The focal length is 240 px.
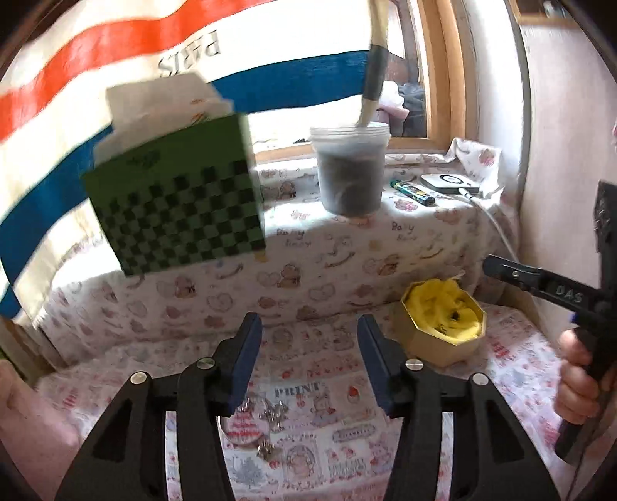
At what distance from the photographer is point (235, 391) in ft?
0.23

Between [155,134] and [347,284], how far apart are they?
0.908 feet

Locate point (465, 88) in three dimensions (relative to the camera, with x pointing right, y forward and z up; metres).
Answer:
(0.283, 0.267, 0.302)

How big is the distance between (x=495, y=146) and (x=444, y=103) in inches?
4.93

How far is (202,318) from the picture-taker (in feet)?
0.97

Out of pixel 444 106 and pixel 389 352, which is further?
pixel 444 106

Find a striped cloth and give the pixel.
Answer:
[77,77]

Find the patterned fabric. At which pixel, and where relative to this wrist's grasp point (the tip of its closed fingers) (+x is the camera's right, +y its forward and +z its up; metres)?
(308, 269), offset (0.002, 0.150, 0.020)

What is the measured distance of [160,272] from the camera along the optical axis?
24.4cm

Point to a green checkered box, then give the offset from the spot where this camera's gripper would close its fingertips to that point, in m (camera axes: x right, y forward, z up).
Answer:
[173, 200], offset (-0.117, 0.051, 0.085)

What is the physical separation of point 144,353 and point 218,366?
1.073 feet

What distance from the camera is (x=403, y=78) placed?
0.34m

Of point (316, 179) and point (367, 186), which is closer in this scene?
point (367, 186)

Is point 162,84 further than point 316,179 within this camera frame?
No

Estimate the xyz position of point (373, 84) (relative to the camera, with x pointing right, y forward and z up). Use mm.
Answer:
(68, 187, 177)

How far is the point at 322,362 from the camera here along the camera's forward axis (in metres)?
0.27

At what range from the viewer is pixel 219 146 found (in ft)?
0.54

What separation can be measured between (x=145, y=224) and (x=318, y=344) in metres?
0.25

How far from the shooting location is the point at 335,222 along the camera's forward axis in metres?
0.26

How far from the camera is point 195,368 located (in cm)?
7.0
